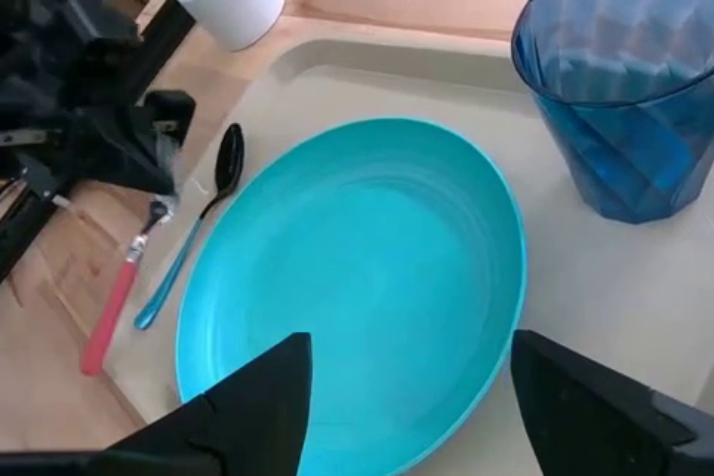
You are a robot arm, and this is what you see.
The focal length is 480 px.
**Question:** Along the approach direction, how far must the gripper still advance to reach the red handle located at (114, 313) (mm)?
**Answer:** Roughly 298 mm.

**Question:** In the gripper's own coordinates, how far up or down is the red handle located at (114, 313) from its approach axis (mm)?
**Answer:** Down: 137 mm.

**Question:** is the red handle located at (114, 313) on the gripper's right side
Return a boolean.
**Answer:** false

